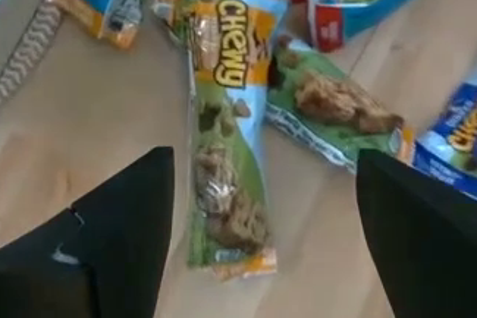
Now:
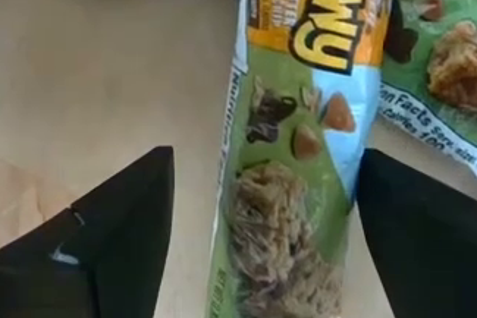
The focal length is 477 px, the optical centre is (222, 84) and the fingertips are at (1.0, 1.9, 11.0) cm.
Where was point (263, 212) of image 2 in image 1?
[211, 171]
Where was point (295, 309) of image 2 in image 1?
[238, 230]
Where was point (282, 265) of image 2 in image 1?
[225, 201]
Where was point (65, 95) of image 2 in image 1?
[88, 109]
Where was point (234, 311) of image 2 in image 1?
[203, 236]
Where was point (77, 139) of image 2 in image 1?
[94, 136]
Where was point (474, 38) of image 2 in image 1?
[316, 77]
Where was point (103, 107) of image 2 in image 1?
[111, 114]
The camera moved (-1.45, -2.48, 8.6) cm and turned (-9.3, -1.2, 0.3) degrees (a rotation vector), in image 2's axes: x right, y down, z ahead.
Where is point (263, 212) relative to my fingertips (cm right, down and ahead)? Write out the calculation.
Same point in image 1: (211, 171)
Lens distortion: small
With the camera's turn undone = (211, 171) rotated by (9.3, 1.2, -0.3) degrees = (221, 93)
Parallax in y = 93 - 212 = -119 px
Pixels from centre = 93 - 84 = 9 px
Depth = (focal length · move down - pixels from centre · move ahead) / parallax = (477 · (-2.48) - 9 · 8.6) / (-119) = (-1182.96 - 77.4) / (-119) = -1260.36 / (-119) = 10.6 cm
Right of the camera = (x - centre x) · depth / focal length = (263 - 222) · 10.6 / 477 = 0.9 cm
Down from the camera = (y - centre y) · depth / focal length = (212 - 84) · 10.6 / 477 = 2.8 cm
Offset = (right, down, depth) - fingertips = (0.9, 2.8, 10.6) - (1.0, 1.9, 11.0) = (-0.1, 0.9, -0.4) cm
Between the fingers? yes
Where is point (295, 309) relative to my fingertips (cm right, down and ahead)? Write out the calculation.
Same point in image 1: (238, 230)
Lens distortion: small
With the camera's turn undone = (238, 230) rotated by (9.3, 1.2, -0.3) degrees = (248, 149)
Parallax in y = 149 - 309 = -160 px
Pixels from centre = 149 - 84 = 65 px
Depth = (focal length · move down - pixels from centre · move ahead) / parallax = (477 · (-2.48) - 65 · 8.6) / (-160) = (-1182.96 - 559) / (-160) = -1741.96 / (-160) = 10.9 cm
Right of the camera = (x - centre x) · depth / focal length = (295 - 222) · 10.9 / 477 = 1.7 cm
Down from the camera = (y - centre y) · depth / focal length = (309 - 84) · 10.9 / 477 = 5.1 cm
Offset = (right, down, depth) - fingertips = (1.7, 5.1, 10.9) - (1.0, 1.9, 11.0) = (0.7, 3.2, -0.1) cm
Between the fingers? no
